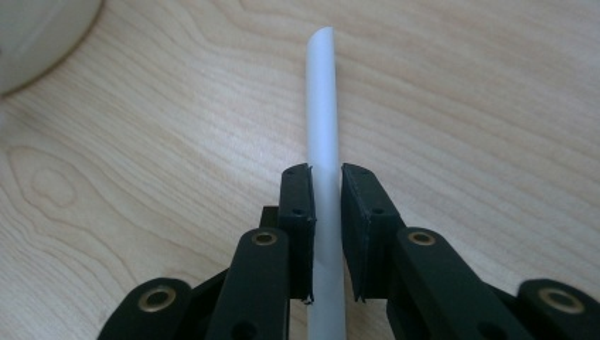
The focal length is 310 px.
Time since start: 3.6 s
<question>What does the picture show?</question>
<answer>A black two-fingered gripper is positioned around a long, thin white tube-like object above a light wood-grain surface.</answer>
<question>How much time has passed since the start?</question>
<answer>3.6 seconds have passed since the start.</answer>
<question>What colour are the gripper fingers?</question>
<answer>The gripper fingers are black.</answer>
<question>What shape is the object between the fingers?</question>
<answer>Long, thin and straight.</answer>
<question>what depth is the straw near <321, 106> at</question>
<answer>4.0 inches</answer>
